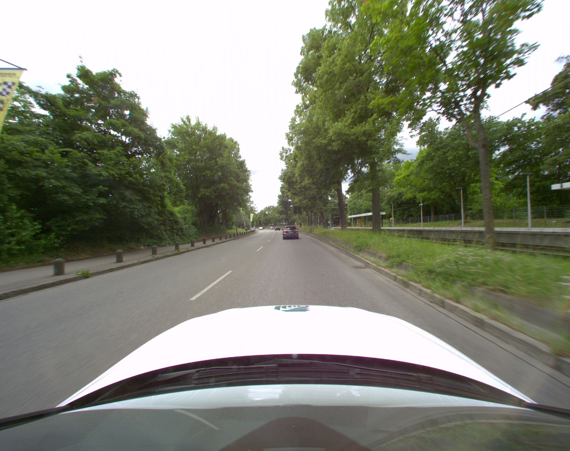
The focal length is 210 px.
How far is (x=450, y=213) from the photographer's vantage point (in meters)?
42.8

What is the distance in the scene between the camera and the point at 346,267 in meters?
7.75

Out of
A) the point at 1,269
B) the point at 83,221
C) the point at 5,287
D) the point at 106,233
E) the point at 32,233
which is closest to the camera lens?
the point at 5,287

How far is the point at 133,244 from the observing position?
52.2ft

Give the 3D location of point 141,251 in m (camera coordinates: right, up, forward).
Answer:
(-9.90, -1.82, 14.34)

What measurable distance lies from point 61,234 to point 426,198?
131 feet

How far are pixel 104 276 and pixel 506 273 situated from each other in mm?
10932

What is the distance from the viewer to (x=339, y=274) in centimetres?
666

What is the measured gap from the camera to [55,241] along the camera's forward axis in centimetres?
1009

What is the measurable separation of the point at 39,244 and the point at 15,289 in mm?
5602

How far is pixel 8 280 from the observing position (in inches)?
264

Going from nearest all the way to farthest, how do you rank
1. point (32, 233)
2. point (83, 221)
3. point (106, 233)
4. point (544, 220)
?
point (32, 233), point (83, 221), point (106, 233), point (544, 220)

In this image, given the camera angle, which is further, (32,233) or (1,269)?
(32,233)

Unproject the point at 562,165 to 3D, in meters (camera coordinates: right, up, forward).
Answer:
(26.20, 5.54, 20.40)

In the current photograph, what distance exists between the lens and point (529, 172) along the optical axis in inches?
778

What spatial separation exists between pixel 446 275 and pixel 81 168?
17142 mm

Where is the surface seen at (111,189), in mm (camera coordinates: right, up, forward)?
(-10784, 2095, 12976)

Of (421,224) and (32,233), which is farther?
(421,224)

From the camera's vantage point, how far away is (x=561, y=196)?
19702 mm

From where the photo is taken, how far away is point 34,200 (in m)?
11.2

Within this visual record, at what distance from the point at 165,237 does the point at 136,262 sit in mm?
9178

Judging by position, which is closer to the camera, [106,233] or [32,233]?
[32,233]

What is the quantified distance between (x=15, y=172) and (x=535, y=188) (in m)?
35.8
